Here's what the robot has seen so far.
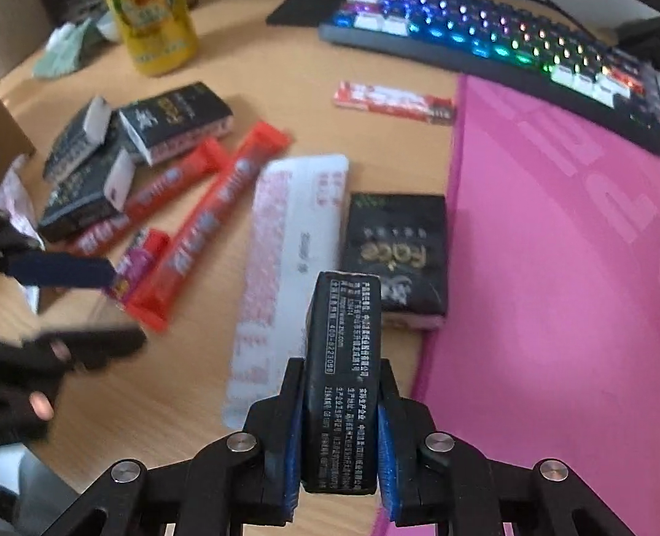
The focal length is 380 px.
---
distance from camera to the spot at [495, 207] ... 19 cm
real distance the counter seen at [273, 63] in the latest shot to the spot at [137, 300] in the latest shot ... 22 cm
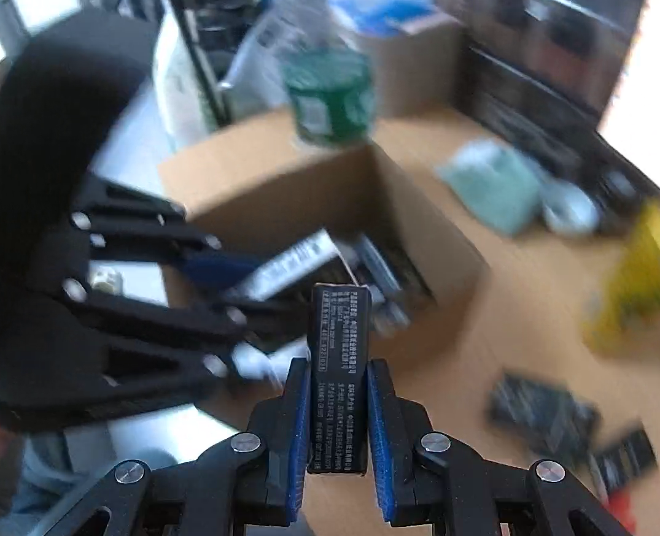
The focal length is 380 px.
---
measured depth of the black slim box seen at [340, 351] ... 11 cm
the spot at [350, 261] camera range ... 33 cm
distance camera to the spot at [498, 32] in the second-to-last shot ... 24 cm
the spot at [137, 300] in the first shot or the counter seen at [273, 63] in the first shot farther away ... The counter seen at [273, 63] in the first shot
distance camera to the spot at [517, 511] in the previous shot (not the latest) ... 6 cm
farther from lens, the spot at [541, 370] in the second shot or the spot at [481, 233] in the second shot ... The spot at [481, 233] in the second shot
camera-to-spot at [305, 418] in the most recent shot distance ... 10 cm
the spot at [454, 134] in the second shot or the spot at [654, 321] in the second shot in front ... The spot at [654, 321] in the second shot
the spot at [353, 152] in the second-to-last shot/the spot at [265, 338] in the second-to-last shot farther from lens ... The spot at [353, 152] in the second-to-last shot
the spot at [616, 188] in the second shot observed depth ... 32 cm
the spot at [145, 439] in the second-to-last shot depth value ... 15 cm
